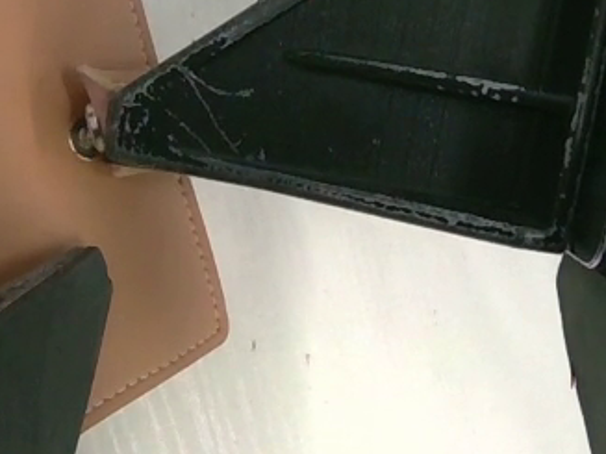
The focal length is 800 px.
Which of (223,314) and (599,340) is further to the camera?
(223,314)

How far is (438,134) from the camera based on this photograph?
0.13 meters

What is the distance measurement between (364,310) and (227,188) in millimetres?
63

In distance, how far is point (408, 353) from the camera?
0.841ft

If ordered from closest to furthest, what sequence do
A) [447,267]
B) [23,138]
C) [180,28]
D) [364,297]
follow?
[23,138] → [180,28] → [364,297] → [447,267]

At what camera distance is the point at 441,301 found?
0.904 ft

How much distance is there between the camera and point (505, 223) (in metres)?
0.13

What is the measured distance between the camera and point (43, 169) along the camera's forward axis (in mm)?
150

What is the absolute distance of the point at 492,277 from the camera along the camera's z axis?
0.30 metres

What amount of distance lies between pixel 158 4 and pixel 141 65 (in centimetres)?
3.3

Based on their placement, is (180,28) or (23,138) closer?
(23,138)

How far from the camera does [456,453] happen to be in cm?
26.9

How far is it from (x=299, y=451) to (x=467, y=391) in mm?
87

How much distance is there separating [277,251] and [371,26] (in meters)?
0.10

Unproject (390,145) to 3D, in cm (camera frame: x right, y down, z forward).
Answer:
(1.5, -1.4, 13.4)

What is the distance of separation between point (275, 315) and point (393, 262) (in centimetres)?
5.7

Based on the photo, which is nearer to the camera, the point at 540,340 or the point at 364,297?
the point at 364,297

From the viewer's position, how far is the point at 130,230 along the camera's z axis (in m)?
0.17

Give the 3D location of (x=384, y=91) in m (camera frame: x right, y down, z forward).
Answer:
(0.014, -0.023, 0.133)

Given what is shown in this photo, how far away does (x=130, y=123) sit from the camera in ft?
0.46

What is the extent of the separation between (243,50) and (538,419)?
232 millimetres

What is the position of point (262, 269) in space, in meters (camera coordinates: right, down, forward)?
(-0.010, 0.011, 0.213)

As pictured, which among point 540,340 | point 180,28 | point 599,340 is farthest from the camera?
point 540,340
